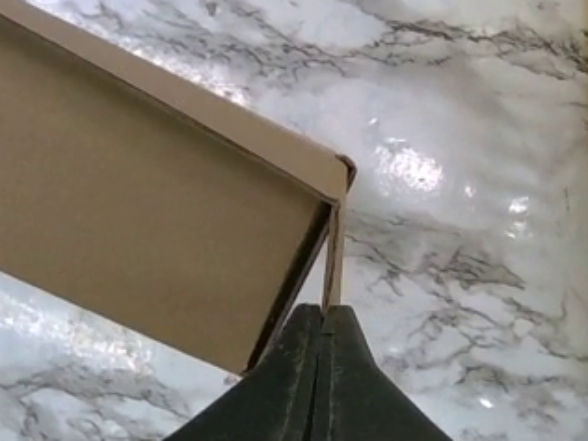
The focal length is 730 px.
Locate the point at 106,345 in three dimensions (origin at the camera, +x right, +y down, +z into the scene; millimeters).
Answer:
(-92, 62, 369)

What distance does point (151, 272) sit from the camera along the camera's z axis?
0.593 feet

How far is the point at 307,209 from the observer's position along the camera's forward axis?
0.176 meters

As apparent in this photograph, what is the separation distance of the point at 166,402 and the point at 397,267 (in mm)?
133

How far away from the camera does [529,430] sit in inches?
14.35

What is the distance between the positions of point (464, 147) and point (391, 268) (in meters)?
0.071

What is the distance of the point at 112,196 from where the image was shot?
0.584 ft

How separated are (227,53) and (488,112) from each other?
133mm

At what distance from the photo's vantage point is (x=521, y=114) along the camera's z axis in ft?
1.185

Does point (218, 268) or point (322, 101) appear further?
point (322, 101)

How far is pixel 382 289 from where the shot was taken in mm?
365

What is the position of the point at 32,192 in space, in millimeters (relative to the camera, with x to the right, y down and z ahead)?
(-62, -7, 179)

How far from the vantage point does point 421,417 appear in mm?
87

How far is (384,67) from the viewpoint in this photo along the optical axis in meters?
0.363

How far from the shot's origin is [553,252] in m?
0.362

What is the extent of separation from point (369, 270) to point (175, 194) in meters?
0.202

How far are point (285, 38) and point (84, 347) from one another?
0.182 meters

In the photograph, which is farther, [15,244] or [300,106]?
[300,106]

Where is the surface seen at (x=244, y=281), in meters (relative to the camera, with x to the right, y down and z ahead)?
(-0.012, 0.015, 0.179)
